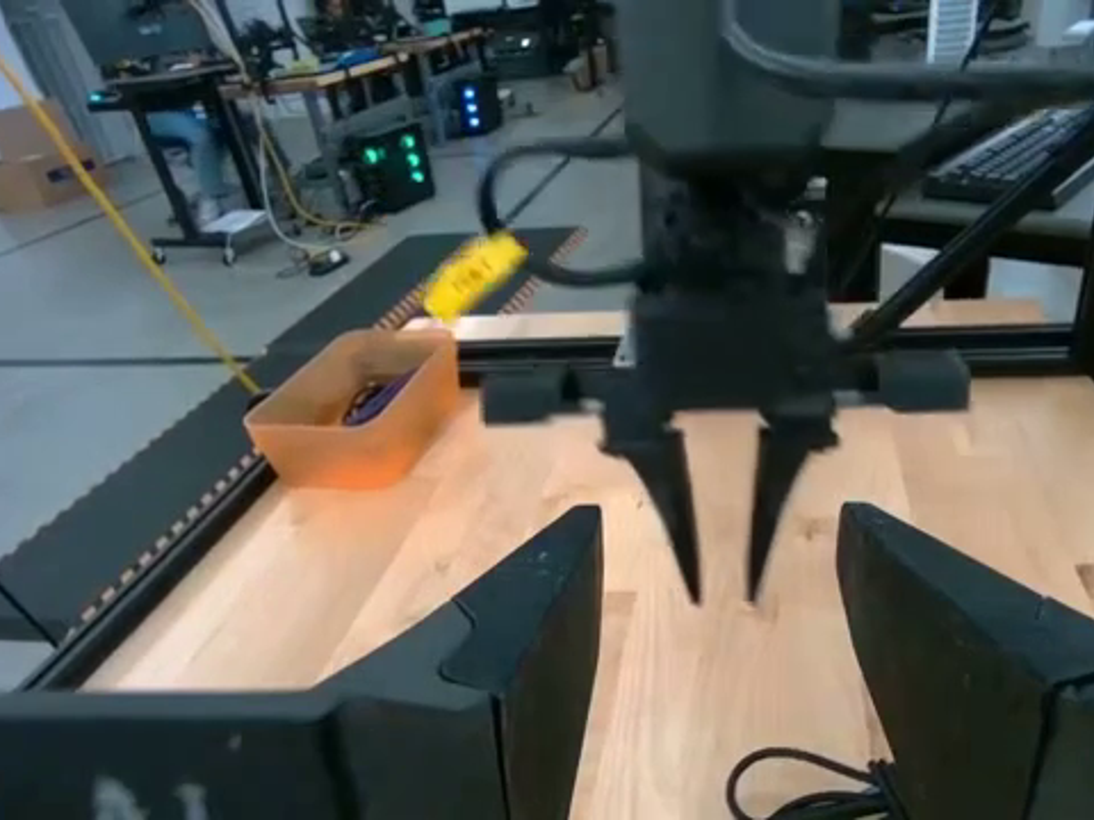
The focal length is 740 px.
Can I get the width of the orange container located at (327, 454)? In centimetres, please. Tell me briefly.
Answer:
It measures about 19.9 centimeters.
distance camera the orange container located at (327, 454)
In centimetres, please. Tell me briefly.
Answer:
Its depth is about 60.9 centimeters.
